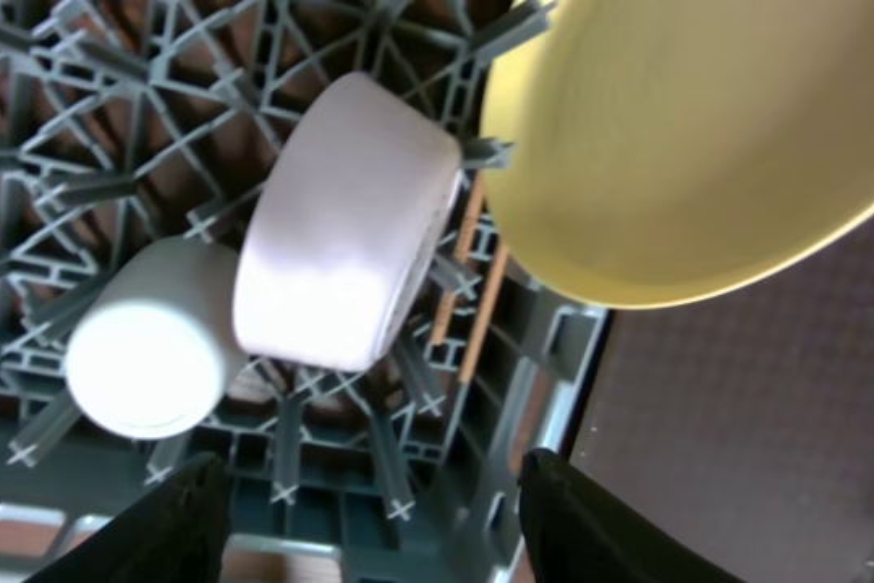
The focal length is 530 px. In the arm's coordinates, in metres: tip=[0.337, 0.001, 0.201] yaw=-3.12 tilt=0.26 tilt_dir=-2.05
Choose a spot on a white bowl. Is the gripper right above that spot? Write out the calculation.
White bowl: at (339, 243)
Spot straight below the gripper: (331, 334)
Gap right in the picture: about 0.002 m
Gap up in the picture: about 0.032 m
Picture right, in the arm's axes = (cos(yaw), sin(yaw)) = (cos(-3.12), sin(-3.12)) = (-1.000, -0.022)
Picture up, in the arm's axes = (-sin(yaw), cos(yaw)) = (0.022, -1.000)
Move = gap right * picture right + gap up * picture up = 0.002 * (-1.000, -0.022) + 0.032 * (0.022, -1.000) = (-0.001, -0.032) m
Goal = tip + move = (0.337, 0.001) + (-0.001, -0.032) = (0.336, -0.031) m
Distance to move = sqrt((-0.001)^2 + (-0.032)^2) = 0.032 m
Lined up (within 0.02 m)? 0.032 >= 0.02, so no
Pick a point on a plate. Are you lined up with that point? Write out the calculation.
Plate: at (657, 146)
Spot straight below the gripper: (331, 334)
Gap right in the picture: about 0.123 m
Gap up in the picture: about 0.065 m
Picture right, in the arm's axes = (cos(yaw), sin(yaw)) = (cos(-3.12), sin(-3.12)) = (-1.000, -0.022)
Picture up, in the arm's axes = (-sin(yaw), cos(yaw)) = (0.022, -1.000)
Move = gap right * picture right + gap up * picture up = 0.123 * (-1.000, -0.022) + 0.065 * (0.022, -1.000) = (-0.122, -0.068) m
Goal = tip + move = (0.337, 0.001) + (-0.122, -0.068) = (0.215, -0.067) m
Distance to move = sqrt((-0.122)^2 + (-0.068)^2) = 0.140 m
Lined up (within 0.02 m)? 0.140 >= 0.02, so no
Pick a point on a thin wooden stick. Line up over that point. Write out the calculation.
Thin wooden stick: at (489, 298)
Spot straight below the gripper: (331, 334)
Gap right in the picture: about 0.096 m
Gap up in the picture: about -0.014 m, after correcting for the viewing angle (in raw pixels, the point is above the landing spot)
Picture right, in the arm's axes = (cos(yaw), sin(yaw)) = (cos(-3.12), sin(-3.12)) = (-1.000, -0.022)
Picture up, in the arm's axes = (-sin(yaw), cos(yaw)) = (0.022, -1.000)
Move = gap right * picture right + gap up * picture up = 0.096 * (-1.000, -0.022) + (-0.014) * (0.022, -1.000) = (-0.096, 0.012) m
Goal = tip + move = (0.337, 0.001) + (-0.096, 0.012) = (0.241, 0.013) m
Distance to move = sqrt((-0.096)^2 + 0.012^2) = 0.097 m
Lined up before moving (within 0.02 m)? 0.097 >= 0.02, so no
